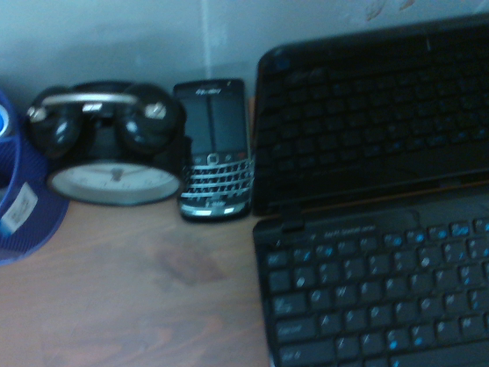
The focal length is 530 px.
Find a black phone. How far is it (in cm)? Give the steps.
Location: (213, 147)
Opposite edges: (210, 80), (217, 219)
Apparent size = sqrt((217 - 210)^2 + (219 - 80)^2) = 139 px
Real size: about 11.0 cm
Depth = focal length * real size / apparent size = 530 * 11.0 / 139 = 41.9 cm
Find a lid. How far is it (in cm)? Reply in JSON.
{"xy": [374, 114], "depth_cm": 40.4}
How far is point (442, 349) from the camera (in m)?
0.369
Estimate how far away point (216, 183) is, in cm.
40.0
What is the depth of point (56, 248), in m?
0.418
